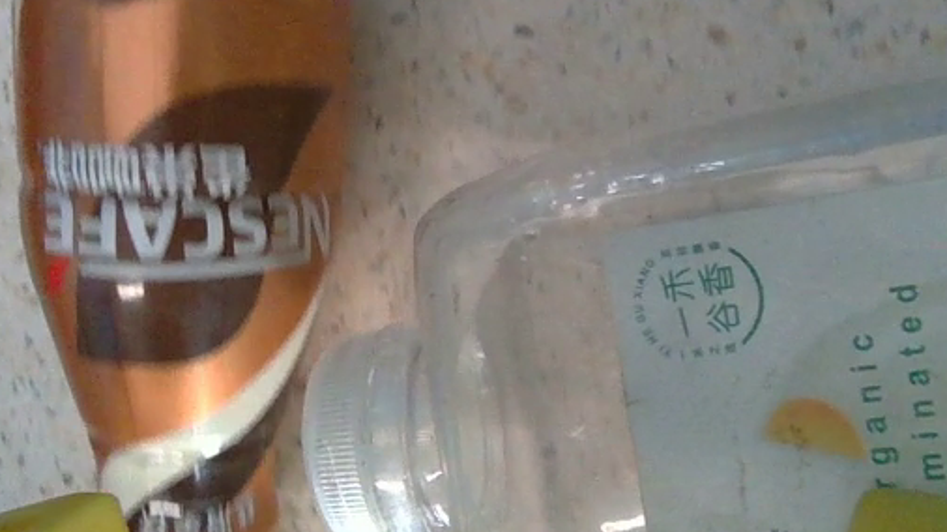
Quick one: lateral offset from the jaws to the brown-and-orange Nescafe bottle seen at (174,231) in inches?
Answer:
2.0in left
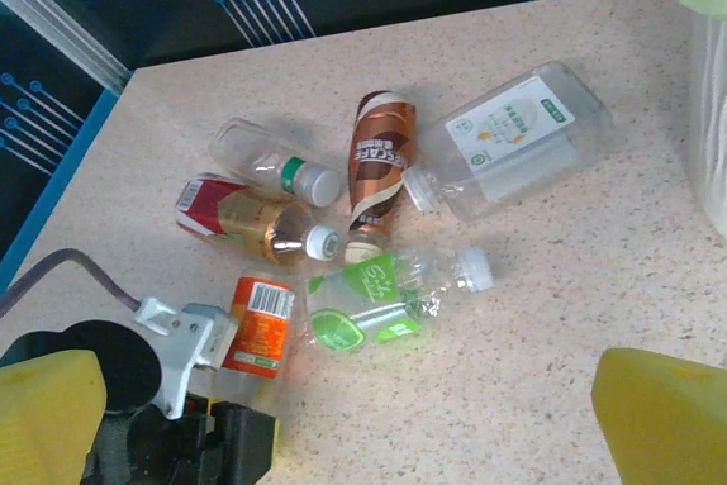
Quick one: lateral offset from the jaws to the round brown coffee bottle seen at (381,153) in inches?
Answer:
1.4in right
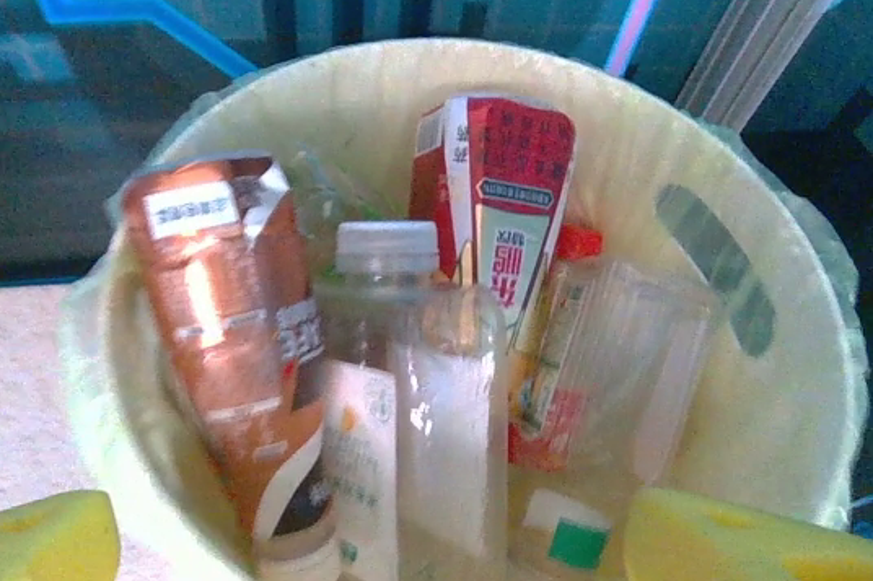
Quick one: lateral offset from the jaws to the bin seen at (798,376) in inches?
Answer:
6.0in right
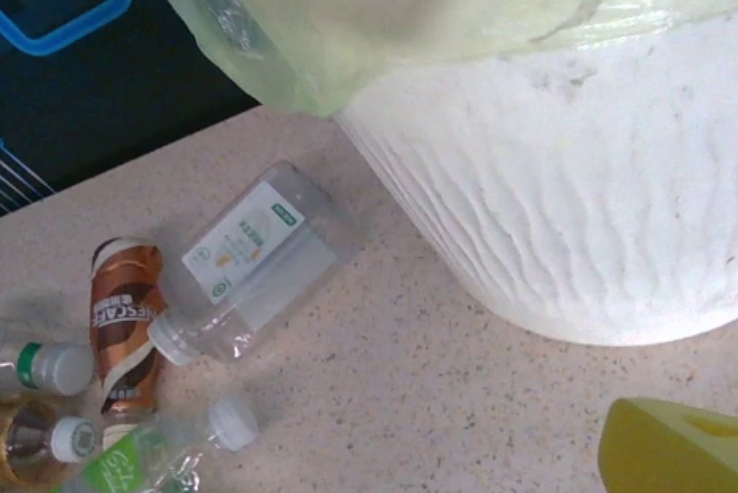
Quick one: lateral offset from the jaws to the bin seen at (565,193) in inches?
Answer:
3.9in right
